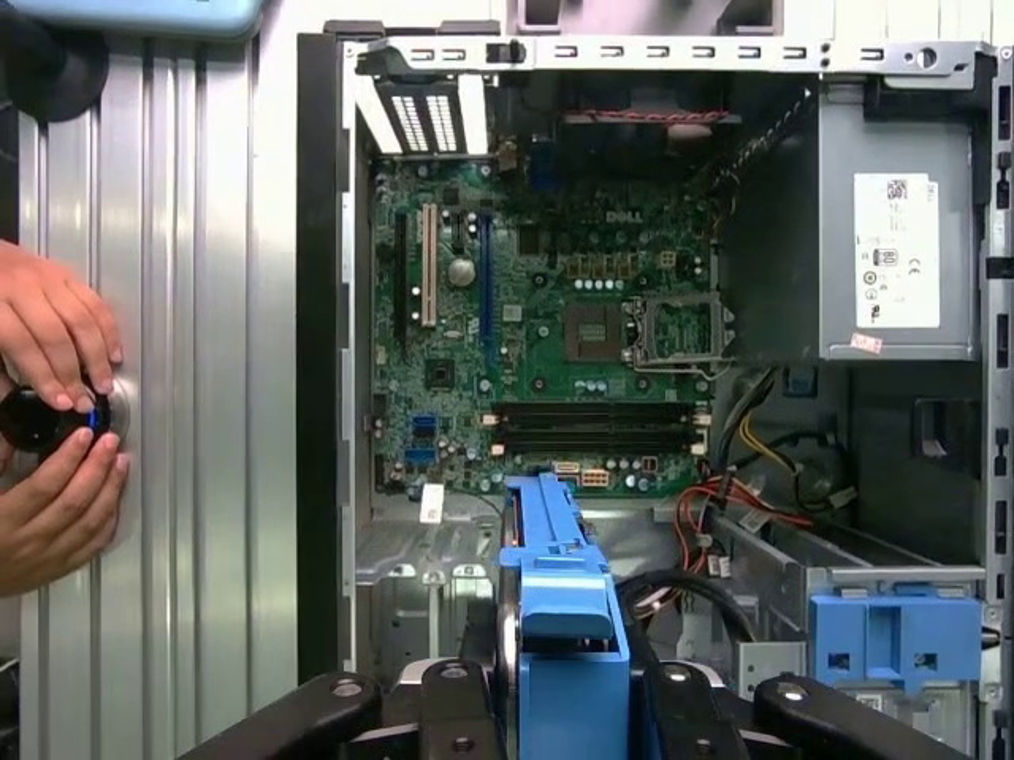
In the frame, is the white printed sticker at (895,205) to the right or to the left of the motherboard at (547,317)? right
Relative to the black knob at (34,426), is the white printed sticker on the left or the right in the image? right
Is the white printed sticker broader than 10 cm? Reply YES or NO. NO
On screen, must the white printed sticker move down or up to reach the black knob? down
